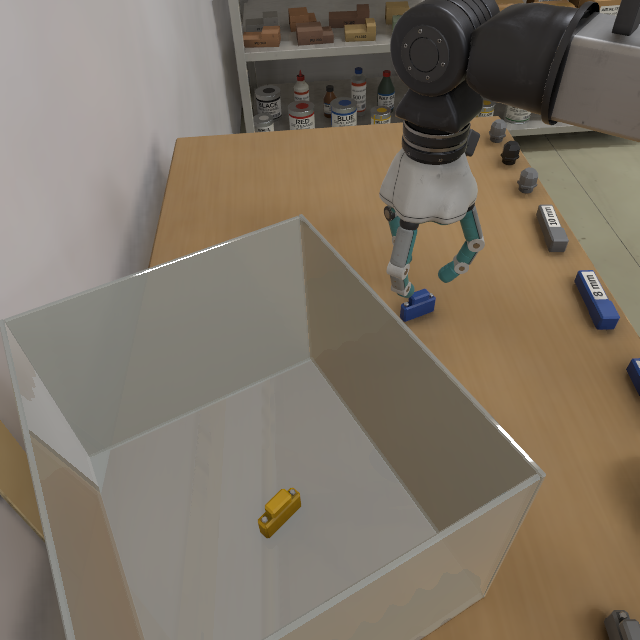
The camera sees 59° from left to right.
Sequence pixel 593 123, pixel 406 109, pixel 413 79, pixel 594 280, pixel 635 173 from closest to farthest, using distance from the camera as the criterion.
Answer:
pixel 593 123, pixel 413 79, pixel 406 109, pixel 594 280, pixel 635 173

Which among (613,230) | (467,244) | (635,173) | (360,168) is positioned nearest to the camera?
(467,244)

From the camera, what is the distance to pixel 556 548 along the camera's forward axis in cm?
49.0

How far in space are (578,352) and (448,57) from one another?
0.37 m

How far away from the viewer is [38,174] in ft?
1.79

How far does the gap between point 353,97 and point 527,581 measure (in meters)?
2.32

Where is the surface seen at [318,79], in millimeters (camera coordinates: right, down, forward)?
(-8, -1297, 3043)

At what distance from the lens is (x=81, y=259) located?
25.09 inches

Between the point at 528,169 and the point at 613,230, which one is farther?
the point at 613,230

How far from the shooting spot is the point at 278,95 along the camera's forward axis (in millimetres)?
2452

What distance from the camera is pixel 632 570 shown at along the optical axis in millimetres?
475

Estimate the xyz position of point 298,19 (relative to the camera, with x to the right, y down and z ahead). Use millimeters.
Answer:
(-84, -1168, 2193)

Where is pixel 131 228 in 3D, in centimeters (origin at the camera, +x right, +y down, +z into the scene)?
(-27.9, -13.6, 83.6)

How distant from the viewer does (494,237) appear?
79.4 cm

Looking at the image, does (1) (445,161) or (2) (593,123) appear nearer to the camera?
(2) (593,123)

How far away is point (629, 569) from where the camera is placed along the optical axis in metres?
0.47

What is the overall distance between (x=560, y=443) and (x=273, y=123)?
2.23 m

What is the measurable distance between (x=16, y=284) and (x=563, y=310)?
59.6 cm

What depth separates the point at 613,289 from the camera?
73.20 inches

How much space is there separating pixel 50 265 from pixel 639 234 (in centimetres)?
208.6

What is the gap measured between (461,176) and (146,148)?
0.63 m

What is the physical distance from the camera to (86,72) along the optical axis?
698 millimetres

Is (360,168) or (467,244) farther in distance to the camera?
(360,168)
